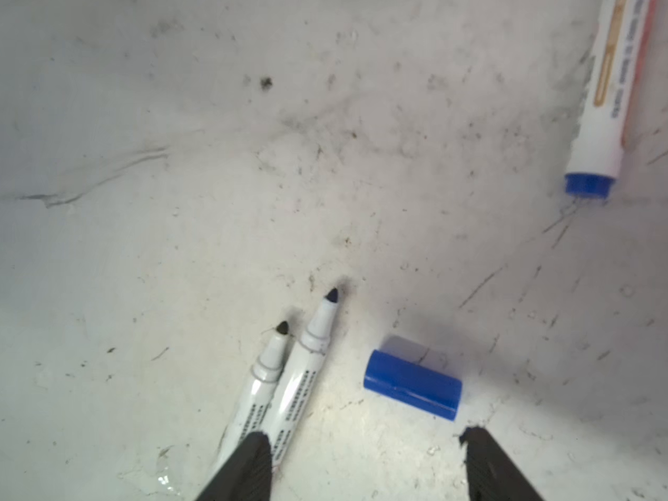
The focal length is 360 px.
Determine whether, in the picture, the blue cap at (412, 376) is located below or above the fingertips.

above

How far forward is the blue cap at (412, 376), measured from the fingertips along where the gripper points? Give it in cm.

3 centimetres

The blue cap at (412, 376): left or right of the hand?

right

